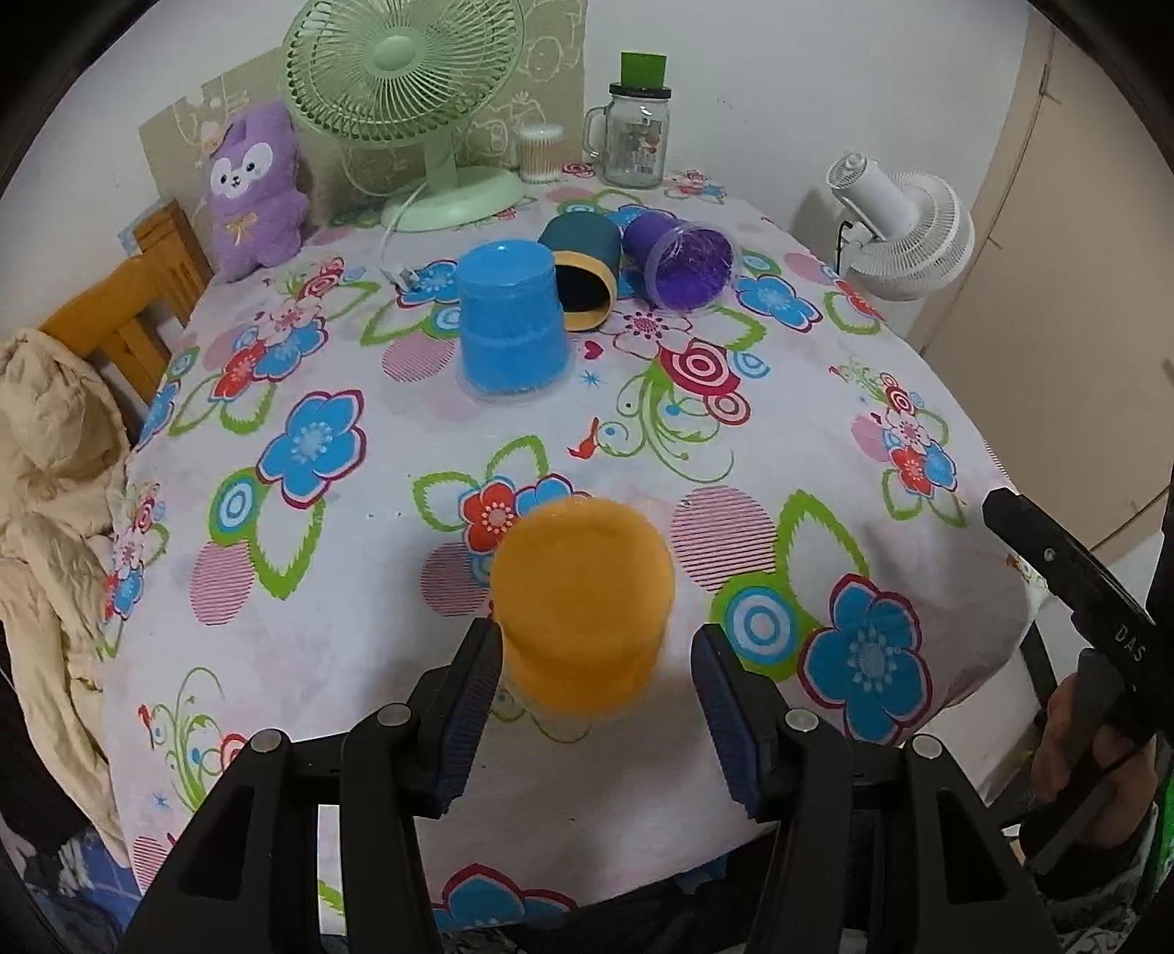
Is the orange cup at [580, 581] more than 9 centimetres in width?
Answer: No
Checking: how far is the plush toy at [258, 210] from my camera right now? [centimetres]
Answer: Looks like 31.8 centimetres.
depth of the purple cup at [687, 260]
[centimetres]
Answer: I'd say 33.0 centimetres.
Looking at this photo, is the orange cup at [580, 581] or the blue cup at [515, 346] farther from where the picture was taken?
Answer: The blue cup is further away.
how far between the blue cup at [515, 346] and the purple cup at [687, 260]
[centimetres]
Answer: Around 19.8 centimetres, point to point.
